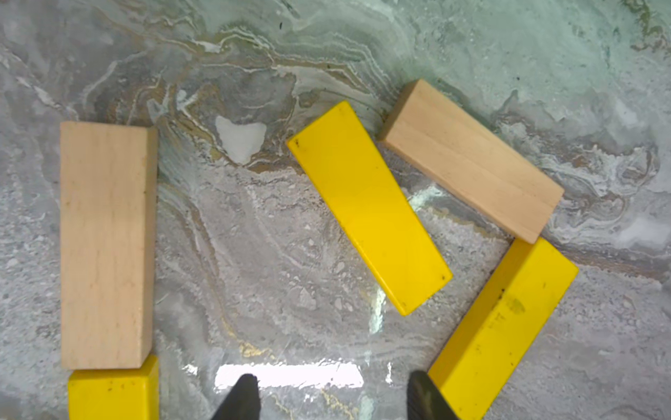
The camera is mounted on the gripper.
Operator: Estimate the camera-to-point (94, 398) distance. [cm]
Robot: 14.2 cm
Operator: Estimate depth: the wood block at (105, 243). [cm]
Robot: 13.3 cm
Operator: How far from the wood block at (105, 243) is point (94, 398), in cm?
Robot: 5.8 cm
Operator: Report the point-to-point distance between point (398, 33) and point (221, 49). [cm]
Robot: 7.8 cm
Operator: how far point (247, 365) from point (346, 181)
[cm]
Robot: 9.3 cm
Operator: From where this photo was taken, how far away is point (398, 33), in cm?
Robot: 15.5 cm
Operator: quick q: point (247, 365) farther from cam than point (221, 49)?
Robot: yes
